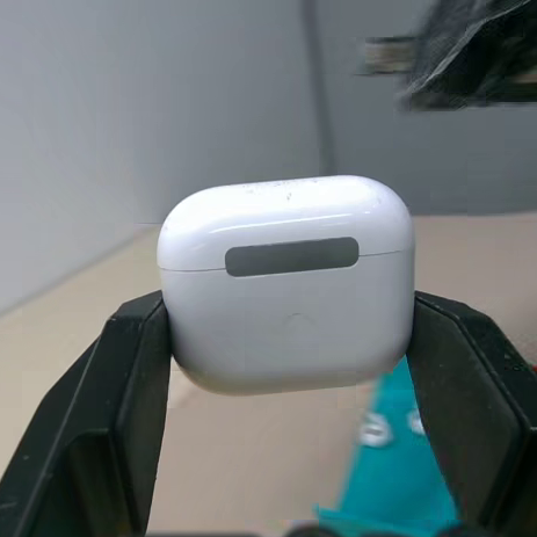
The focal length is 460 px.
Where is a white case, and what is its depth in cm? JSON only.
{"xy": [289, 275], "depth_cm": 8.4}
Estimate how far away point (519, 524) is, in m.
0.064
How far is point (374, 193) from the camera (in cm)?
8.4
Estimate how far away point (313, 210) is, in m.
0.083
